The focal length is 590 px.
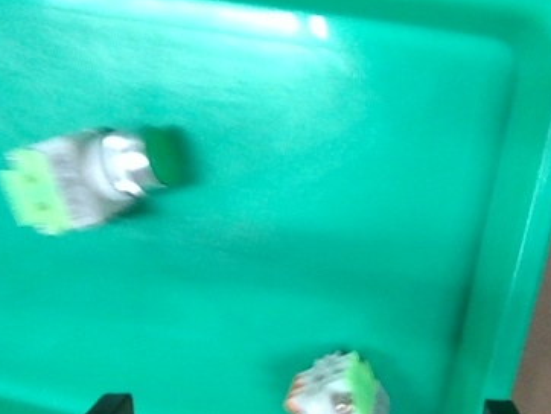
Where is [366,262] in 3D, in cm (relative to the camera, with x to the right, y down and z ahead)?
(4.0, 2.4, 25.5)

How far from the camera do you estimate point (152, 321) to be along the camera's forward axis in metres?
0.291

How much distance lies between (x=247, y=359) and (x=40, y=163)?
126mm

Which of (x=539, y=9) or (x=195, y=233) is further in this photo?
(x=195, y=233)

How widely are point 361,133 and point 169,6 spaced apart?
0.307ft

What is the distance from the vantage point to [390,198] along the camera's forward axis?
0.244 metres

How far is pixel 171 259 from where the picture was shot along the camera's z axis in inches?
10.99

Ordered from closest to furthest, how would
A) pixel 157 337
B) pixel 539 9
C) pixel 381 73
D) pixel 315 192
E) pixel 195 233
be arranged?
pixel 539 9, pixel 381 73, pixel 315 192, pixel 195 233, pixel 157 337

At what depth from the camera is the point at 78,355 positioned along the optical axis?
12.11 inches

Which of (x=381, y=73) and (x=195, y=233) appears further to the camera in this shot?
(x=195, y=233)

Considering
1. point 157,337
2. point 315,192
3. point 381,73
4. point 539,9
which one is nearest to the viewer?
point 539,9

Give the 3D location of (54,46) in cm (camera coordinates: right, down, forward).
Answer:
(-9.4, -6.9, 26.5)

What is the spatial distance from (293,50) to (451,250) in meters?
0.105

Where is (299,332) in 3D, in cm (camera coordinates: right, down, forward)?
(1.1, 5.8, 27.2)

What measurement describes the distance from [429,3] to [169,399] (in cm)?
22.1

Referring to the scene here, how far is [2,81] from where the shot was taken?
276mm

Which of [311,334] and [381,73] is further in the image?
[311,334]

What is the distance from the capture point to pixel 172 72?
0.254 metres

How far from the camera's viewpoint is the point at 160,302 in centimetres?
28.7

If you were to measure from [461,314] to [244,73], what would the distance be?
138mm

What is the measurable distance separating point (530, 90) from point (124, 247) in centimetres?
19.0

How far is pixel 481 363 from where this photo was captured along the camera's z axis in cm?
23.5

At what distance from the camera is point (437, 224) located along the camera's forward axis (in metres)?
0.242
